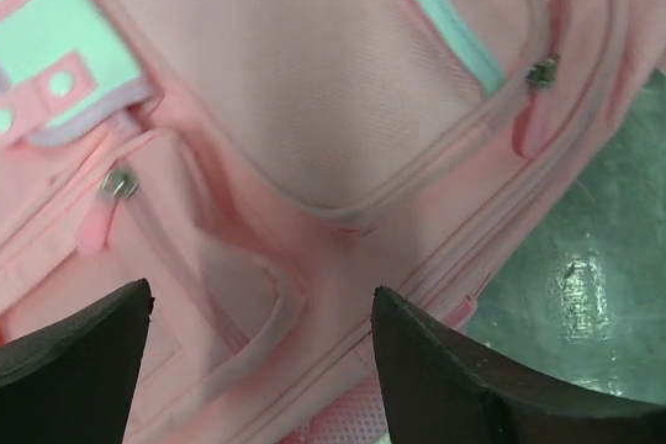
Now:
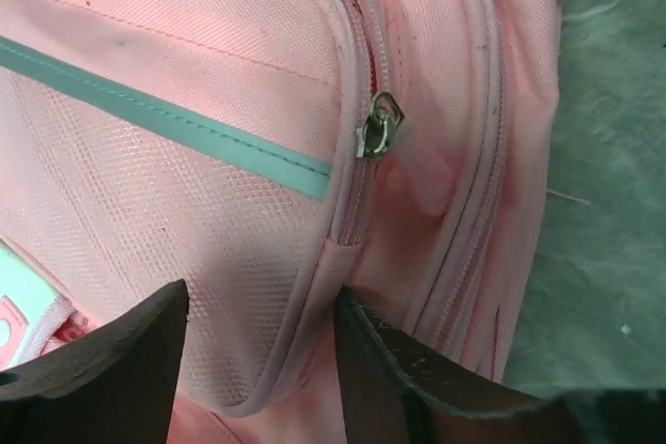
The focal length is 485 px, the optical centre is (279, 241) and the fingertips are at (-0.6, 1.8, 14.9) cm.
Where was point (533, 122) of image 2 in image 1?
[599, 138]
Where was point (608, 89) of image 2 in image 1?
[626, 142]
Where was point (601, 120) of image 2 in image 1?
[612, 158]
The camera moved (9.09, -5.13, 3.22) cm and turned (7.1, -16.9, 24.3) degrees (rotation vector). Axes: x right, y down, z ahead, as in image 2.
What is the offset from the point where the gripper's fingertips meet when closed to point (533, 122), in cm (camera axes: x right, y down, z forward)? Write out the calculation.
Match in image 1: (599, 138)
Lens distortion: small
Without the rotation = (599, 138) rotated by (-7.1, 16.9, -24.3) degrees = (752, -4)
Shift in x = 752 - 533 = 219 px
Pixels from centre = 752 - 279 = 473 px
Depth = (focal length * move right - pixels from centre * move ahead) / shift = (485 * 9.09 - 473 * 3.22) / 219 = (4408.65 - 1523.06) / 219 = 2885.59 / 219 = 13.2 cm
Right of the camera = (x - centre x) * depth / focal length = (533 - 279) * 13.2 / 485 = 6.9 cm
Down from the camera = (y - centre y) * depth / focal length = (122 - 241) * 13.2 / 485 = -3.2 cm
Offset = (right, down, depth) - fingertips = (6.9, -3.2, 13.2) - (-0.6, 1.8, 14.9) = (7.5, -5.0, -1.7) cm
Would the fingertips close on that exact spot? no
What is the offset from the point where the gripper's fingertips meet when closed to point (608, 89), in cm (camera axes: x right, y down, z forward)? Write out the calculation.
Match in image 1: (626, 142)
Lens distortion: small
Without the rotation = (626, 142) rotated by (-7.1, 16.9, -24.3) degrees = (792, -18)
Shift in x = 792 - 608 = 184 px
Pixels from centre = 792 - 279 = 513 px
Depth = (focal length * move right - pixels from centre * move ahead) / shift = (485 * 9.09 - 513 * 3.22) / 184 = (4408.65 - 1651.86) / 184 = 2756.79 / 184 = 15.0 cm
Right of the camera ≈ 10.3 cm
Down from the camera ≈ -4.8 cm
Offset = (right, down, depth) - fingertips = (10.3, -4.8, 15.0) - (-0.6, 1.8, 14.9) = (10.9, -6.6, 0.1) cm
Would the fingertips close on that exact spot? no
